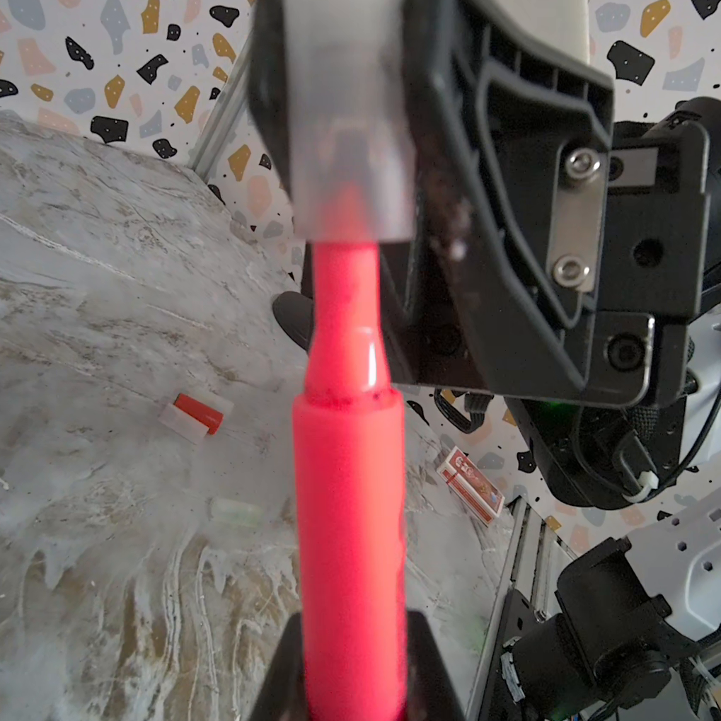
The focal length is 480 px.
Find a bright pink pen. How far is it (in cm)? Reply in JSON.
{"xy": [347, 515], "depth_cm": 6.0}
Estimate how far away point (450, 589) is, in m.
0.449
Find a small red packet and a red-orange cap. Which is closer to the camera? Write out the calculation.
Small red packet: at (468, 483), depth ≈ 58.3 cm
Red-orange cap: at (198, 414), depth ≈ 37.7 cm
Depths: 37.7 < 58.3
Closer to the camera: red-orange cap
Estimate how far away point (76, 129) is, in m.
0.630
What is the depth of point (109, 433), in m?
0.327
